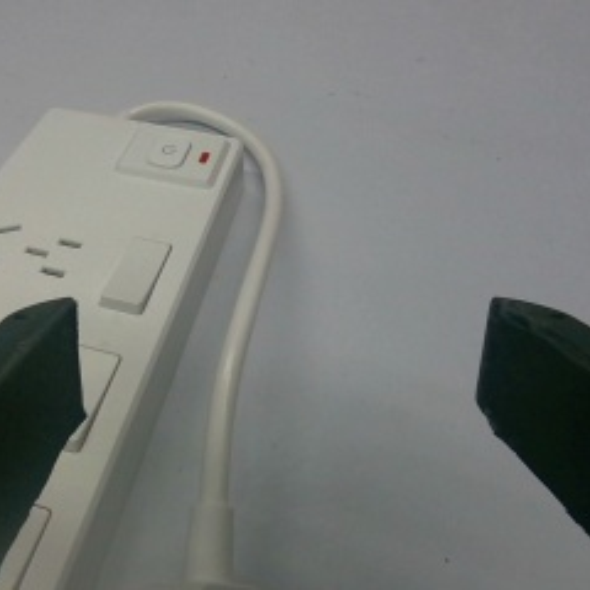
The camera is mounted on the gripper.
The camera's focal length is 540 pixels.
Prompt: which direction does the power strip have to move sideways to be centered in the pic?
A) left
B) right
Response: B

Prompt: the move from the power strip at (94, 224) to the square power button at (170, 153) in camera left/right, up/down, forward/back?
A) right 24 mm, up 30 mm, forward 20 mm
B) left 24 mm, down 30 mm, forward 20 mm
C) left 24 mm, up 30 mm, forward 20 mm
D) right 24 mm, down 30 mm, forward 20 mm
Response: A

